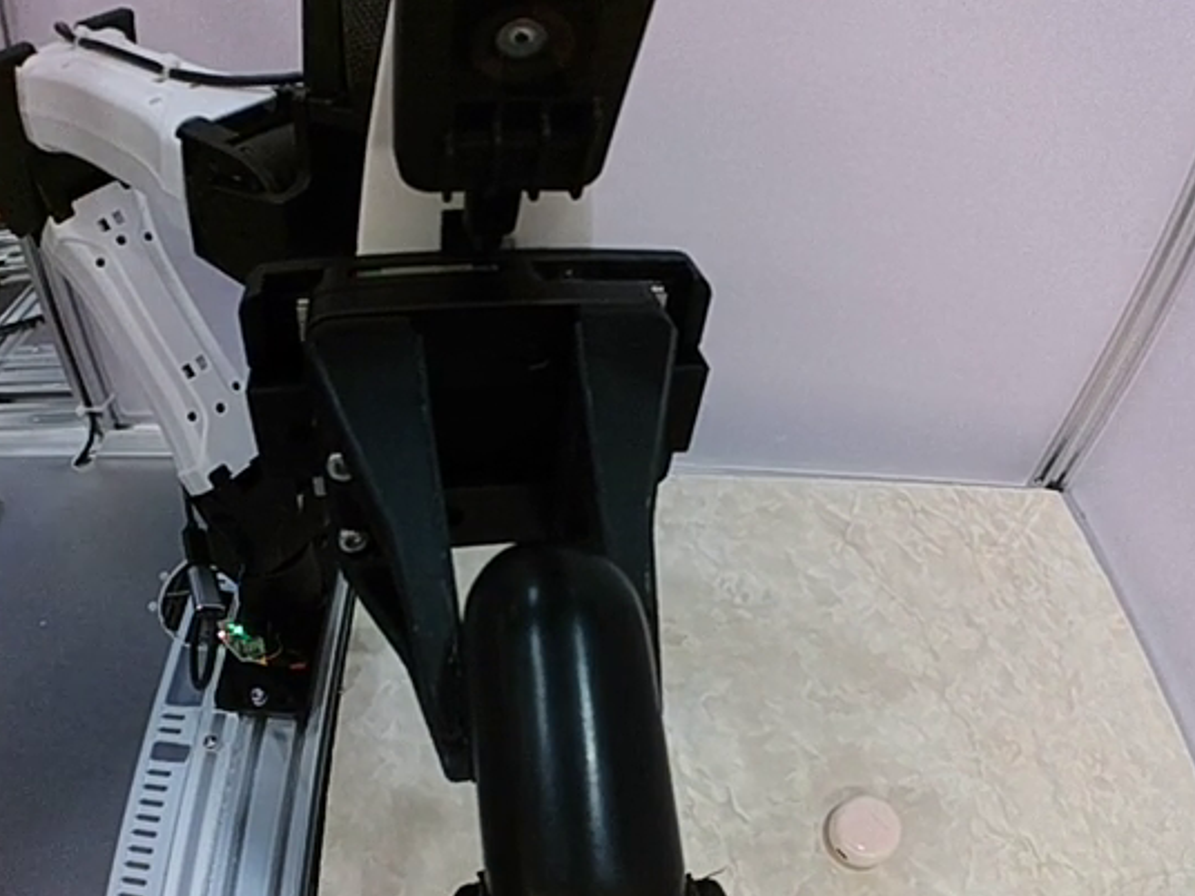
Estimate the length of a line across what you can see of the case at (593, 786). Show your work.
True size ≈ 2.2 cm
Endpoints: (478, 798), (669, 779)
Apparent size = √((669 - 478)² + (798 - 779)²) = 192 px
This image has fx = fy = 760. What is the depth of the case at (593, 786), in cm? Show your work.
Distance from the camera = focal length · true size / apparent size = 760 · 2.2 / 192 = 8.7 cm
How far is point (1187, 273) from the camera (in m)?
0.537
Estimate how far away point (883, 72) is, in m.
0.462
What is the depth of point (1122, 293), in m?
0.599
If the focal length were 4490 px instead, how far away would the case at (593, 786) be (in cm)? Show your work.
Distance from the camera = focal length · true size / apparent size = 4490 · 2.2 / 192 = 51.4 cm
